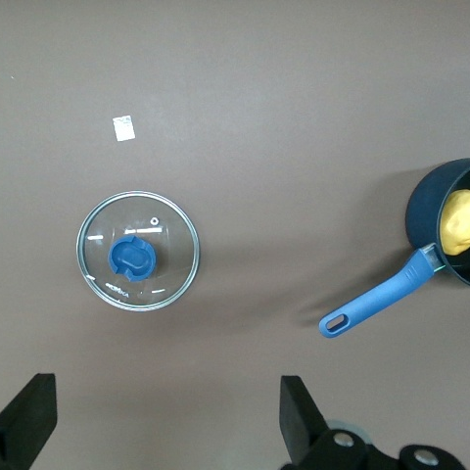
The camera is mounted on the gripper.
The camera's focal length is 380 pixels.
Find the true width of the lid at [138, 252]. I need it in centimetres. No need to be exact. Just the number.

17

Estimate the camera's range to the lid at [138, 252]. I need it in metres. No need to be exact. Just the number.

0.49

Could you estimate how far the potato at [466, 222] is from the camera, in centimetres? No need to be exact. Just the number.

48

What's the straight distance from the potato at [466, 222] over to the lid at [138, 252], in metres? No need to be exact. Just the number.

0.42

